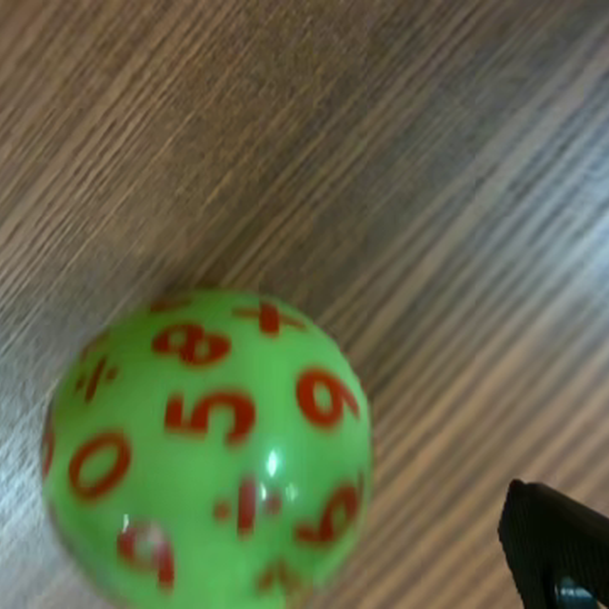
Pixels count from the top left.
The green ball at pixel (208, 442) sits 8.2 cm from the camera.
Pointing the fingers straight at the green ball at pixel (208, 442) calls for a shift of 0.6 cm to the left and 1.8 cm up.
